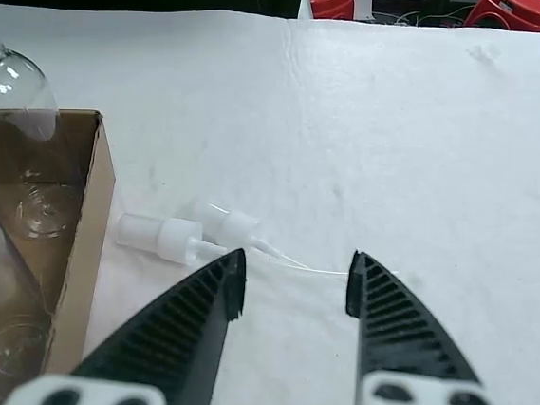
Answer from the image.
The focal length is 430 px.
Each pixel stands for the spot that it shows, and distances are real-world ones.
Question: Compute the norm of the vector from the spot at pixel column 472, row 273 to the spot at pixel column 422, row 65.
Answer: 23.5 centimeters

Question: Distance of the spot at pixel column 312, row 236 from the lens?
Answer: 26.9 centimeters

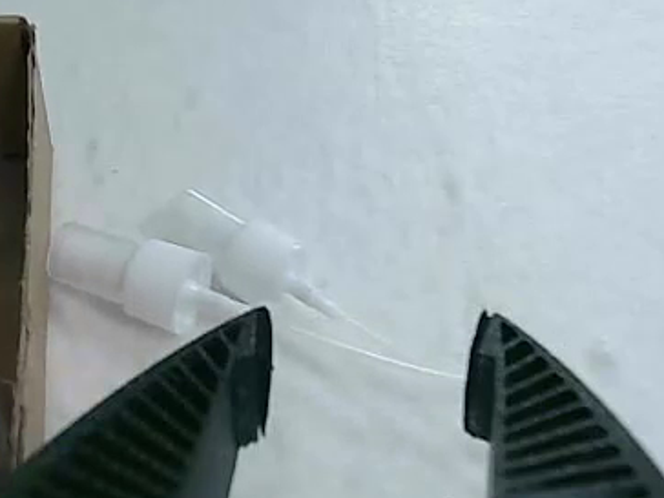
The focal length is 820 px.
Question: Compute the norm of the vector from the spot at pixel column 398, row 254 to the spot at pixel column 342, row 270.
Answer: 2.1 centimeters

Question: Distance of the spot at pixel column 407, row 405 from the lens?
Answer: 24.0 centimeters

